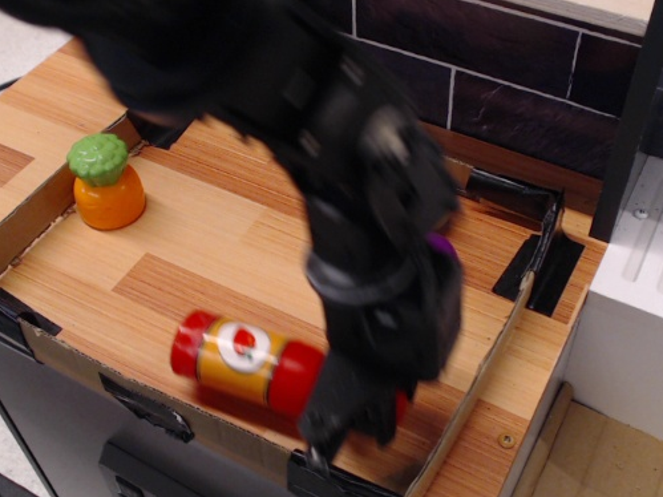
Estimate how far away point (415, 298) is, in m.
0.275
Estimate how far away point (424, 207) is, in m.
0.262
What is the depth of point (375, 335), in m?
0.295
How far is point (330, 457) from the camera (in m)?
0.303
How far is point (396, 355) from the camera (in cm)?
29.8
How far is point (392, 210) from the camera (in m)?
0.246
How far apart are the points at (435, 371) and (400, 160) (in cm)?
9.7
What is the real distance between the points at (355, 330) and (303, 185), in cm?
6.4
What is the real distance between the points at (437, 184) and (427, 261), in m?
0.036
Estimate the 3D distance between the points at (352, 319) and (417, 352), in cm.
2.6
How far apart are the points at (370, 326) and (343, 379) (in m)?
0.028
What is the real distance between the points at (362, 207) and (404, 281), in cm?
3.8
